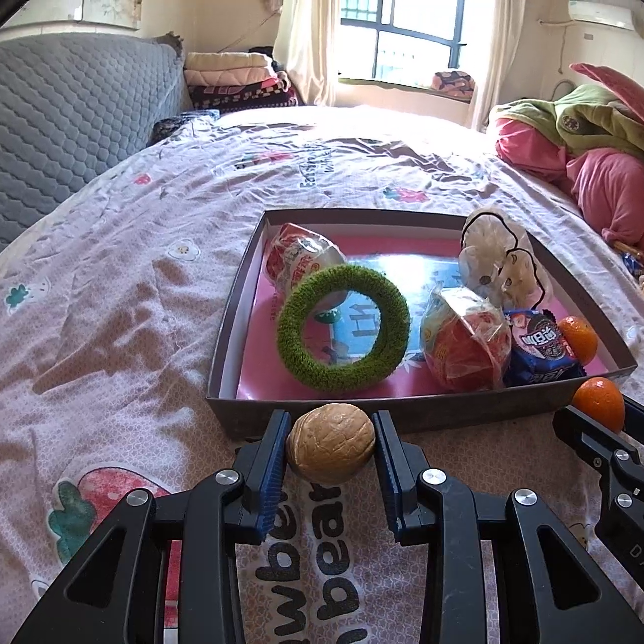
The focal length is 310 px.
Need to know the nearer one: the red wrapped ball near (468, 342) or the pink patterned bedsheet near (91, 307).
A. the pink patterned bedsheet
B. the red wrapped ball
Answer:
B. the red wrapped ball
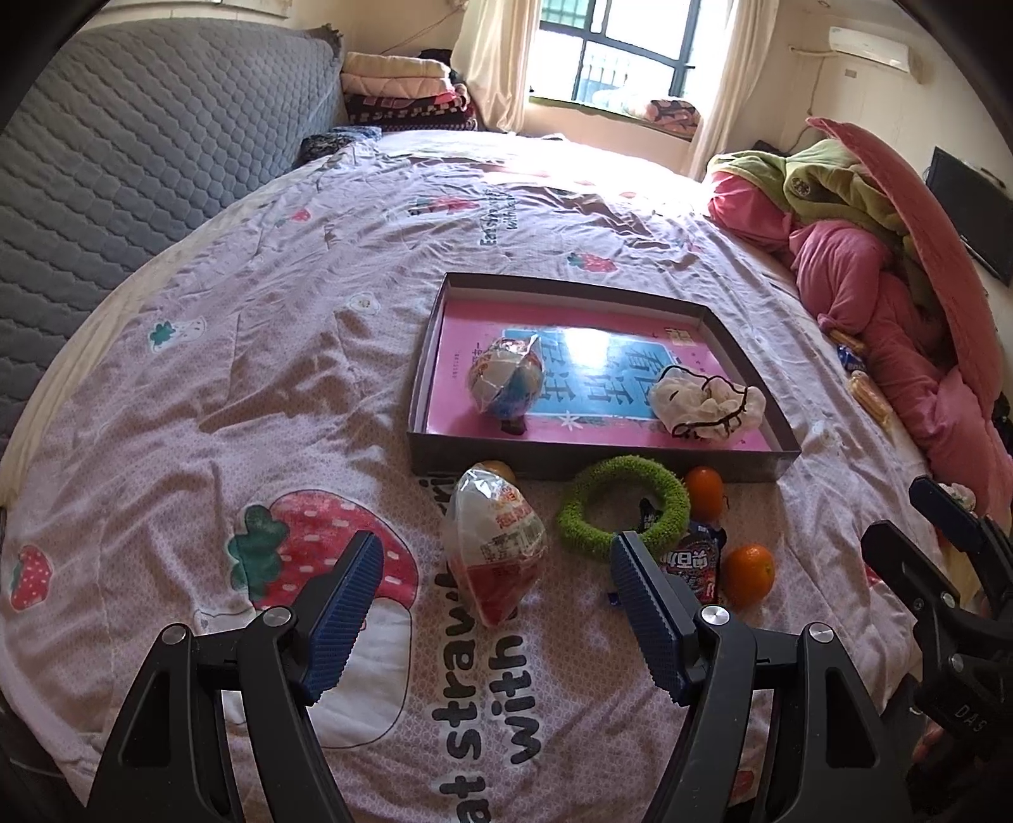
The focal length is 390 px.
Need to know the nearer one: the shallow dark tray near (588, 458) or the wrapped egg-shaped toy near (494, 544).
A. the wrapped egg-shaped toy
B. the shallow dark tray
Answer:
A. the wrapped egg-shaped toy
